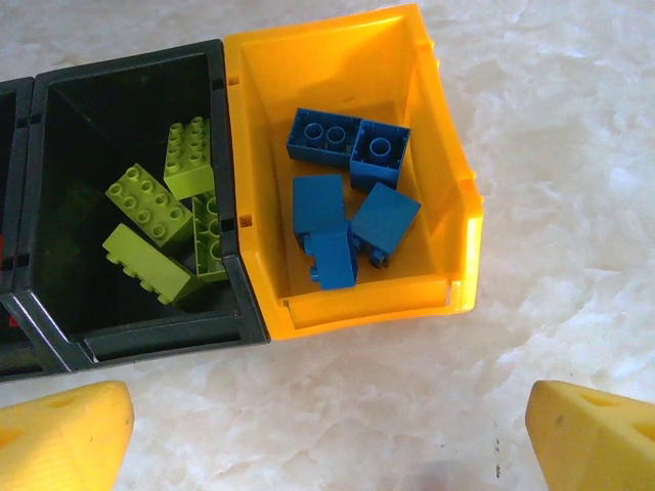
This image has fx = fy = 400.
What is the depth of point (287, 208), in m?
0.287
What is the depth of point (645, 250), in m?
0.261
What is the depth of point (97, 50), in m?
0.354
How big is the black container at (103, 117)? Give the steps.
Real span ~ 18.2 cm
Edges: (99, 62), (146, 356)
Span in pixels = sqrt((146 - 99)**2 + (356 - 62)**2) = 298 px
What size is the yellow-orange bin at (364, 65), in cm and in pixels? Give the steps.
Real span ~ 18.2 cm
Edges: (329, 20), (375, 321)
Span in pixels = sqrt((375 - 329)**2 + (321 - 20)**2) = 304 px
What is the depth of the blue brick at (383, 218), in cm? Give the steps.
Real span ~ 4.0 cm
Edges: (366, 247), (399, 193)
Span in pixels = sqrt((399 - 366)**2 + (247 - 193)**2) = 63 px
Depth = focal length * real span / span in pixels = 400 * 4.0 / 63 = 25.4 cm
